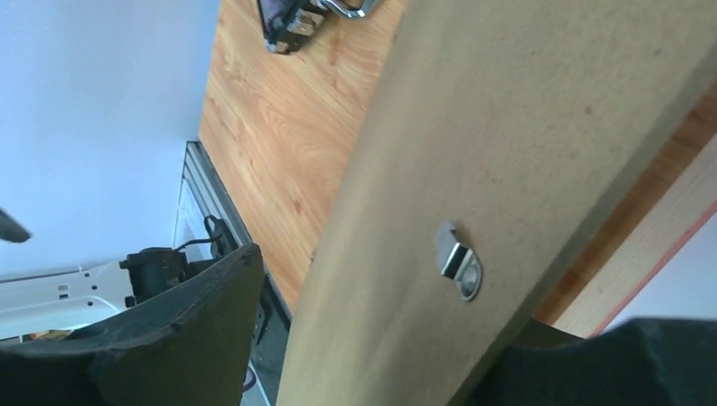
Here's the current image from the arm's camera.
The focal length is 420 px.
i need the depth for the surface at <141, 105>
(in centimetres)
69 centimetres from the camera.
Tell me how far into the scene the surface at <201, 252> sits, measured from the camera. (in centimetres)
Depth: 64 centimetres.
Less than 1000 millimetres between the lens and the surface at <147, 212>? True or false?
true
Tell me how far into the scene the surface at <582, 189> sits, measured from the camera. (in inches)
Its depth is about 3 inches.
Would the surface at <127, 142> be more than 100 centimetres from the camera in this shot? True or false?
false
